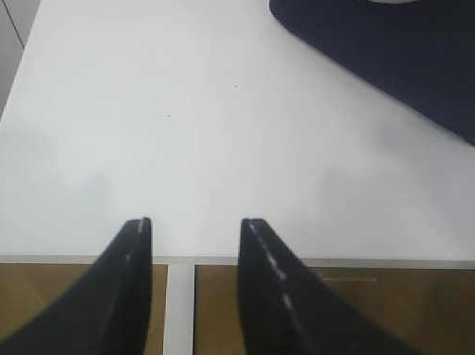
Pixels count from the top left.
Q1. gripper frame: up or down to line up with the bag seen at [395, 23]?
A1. up

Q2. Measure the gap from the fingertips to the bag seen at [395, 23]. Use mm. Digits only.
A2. 274

